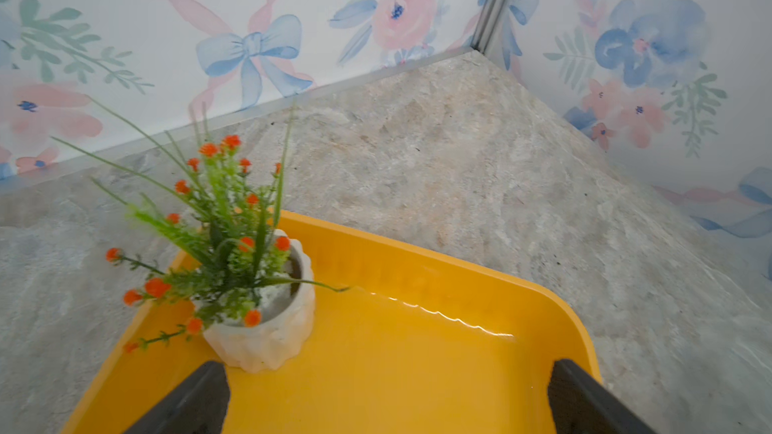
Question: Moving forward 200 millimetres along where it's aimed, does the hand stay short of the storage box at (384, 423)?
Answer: No.

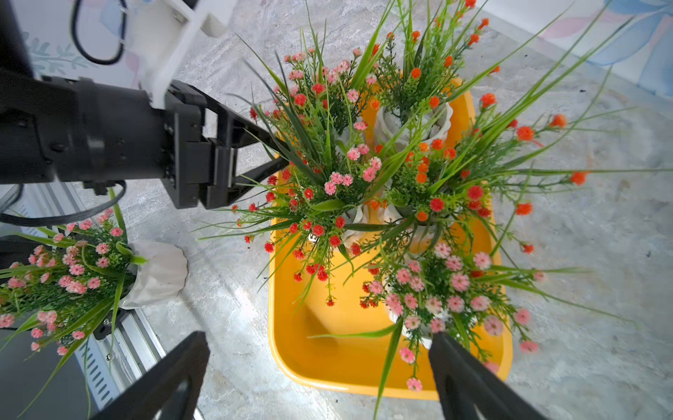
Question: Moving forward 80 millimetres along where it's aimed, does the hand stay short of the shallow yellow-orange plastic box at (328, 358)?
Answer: Yes.

